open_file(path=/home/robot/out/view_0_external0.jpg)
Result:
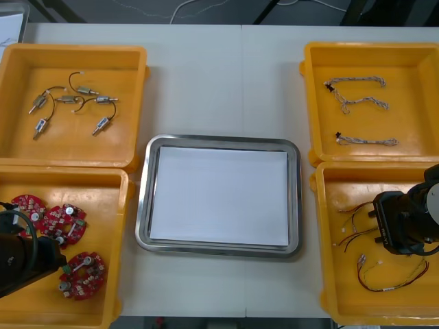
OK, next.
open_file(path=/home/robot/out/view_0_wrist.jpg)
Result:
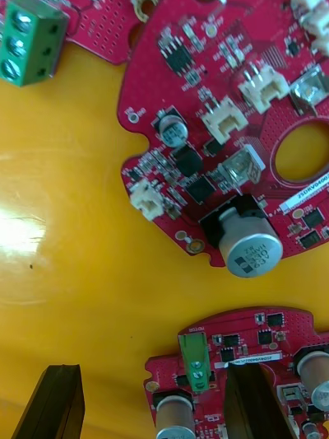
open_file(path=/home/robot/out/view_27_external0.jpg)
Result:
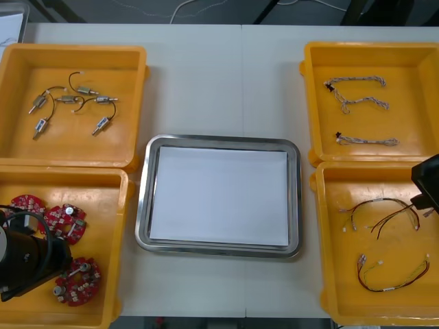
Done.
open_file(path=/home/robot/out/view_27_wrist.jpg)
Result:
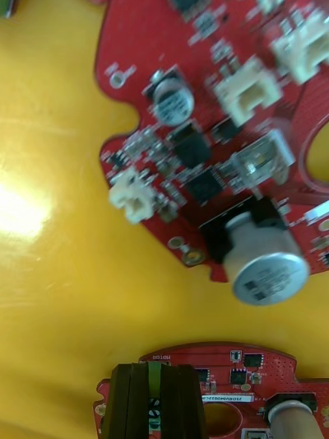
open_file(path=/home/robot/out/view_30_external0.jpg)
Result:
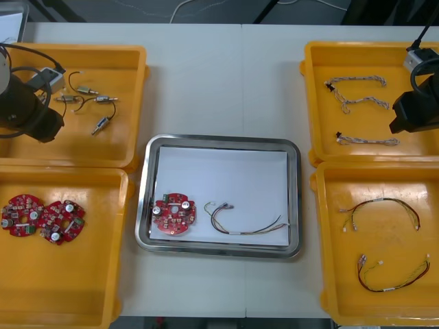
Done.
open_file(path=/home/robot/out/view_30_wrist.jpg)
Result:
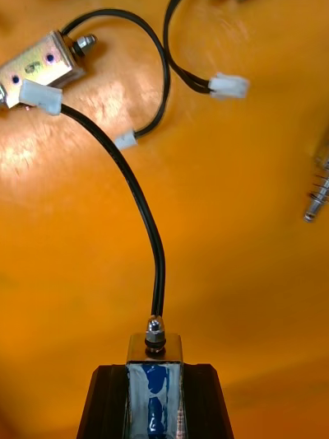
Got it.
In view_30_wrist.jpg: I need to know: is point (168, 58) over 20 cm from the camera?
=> no
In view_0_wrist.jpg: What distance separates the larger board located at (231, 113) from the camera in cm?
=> approximately 7.4 cm
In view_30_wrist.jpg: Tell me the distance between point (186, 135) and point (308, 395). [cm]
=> approximately 13.1 cm
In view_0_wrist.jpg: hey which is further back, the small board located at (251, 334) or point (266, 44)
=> the small board located at (251, 334)
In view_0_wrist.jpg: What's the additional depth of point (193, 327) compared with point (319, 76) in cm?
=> approximately 5.2 cm
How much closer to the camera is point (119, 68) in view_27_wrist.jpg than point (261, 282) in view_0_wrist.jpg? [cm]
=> 6.6 cm
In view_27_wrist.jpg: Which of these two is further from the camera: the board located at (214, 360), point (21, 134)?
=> the board located at (214, 360)
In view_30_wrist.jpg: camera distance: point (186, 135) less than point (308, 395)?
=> yes
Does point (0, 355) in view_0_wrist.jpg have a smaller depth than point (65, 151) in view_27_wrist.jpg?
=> no
